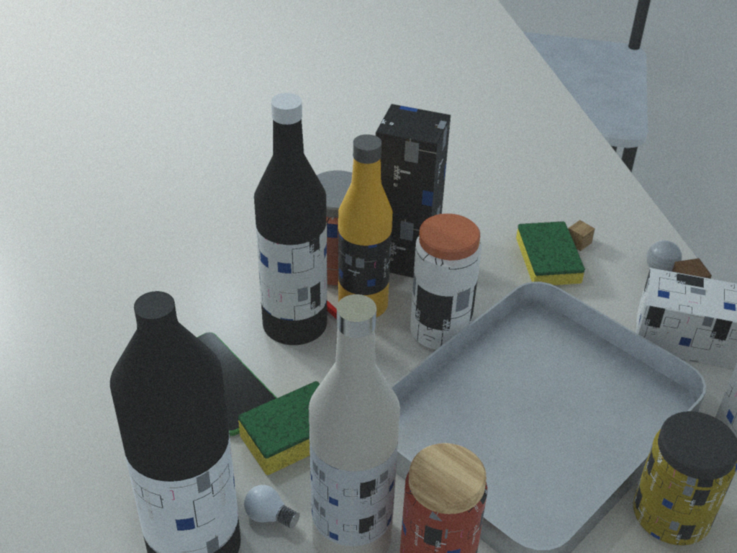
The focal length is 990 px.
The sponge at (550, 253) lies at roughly 1230 millimeters from the camera.
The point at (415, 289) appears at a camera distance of 1097 millimeters.
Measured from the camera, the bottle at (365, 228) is 1077 millimeters away.
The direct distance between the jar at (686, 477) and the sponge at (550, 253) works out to 408 millimeters.
